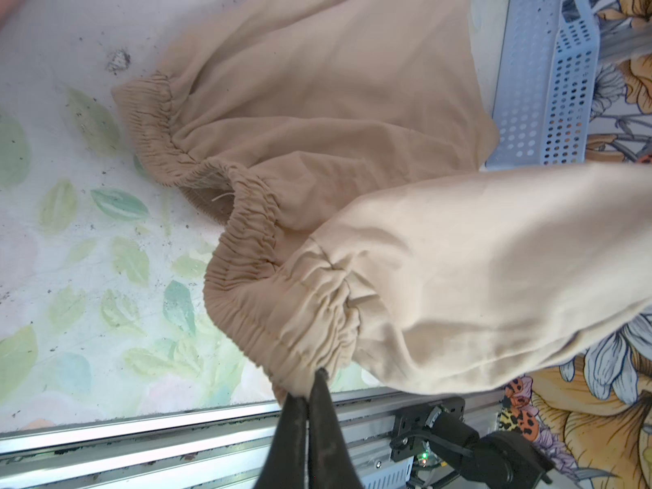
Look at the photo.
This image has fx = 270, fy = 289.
[request] What distance separates the metal rail at pixel (95, 432) from the camera?
[reply] 8.0 in.
[request] the depth at the spot at (297, 410)?
[reply] 3.0 in.
[request] Compare the depth of the spot at (53, 205) and the spot at (402, 466); which is closer to the camera?
[reply] The spot at (53, 205).
[request] Checking: how far is the spot at (121, 187) from my camera right now?
[reply] 7.6 in.
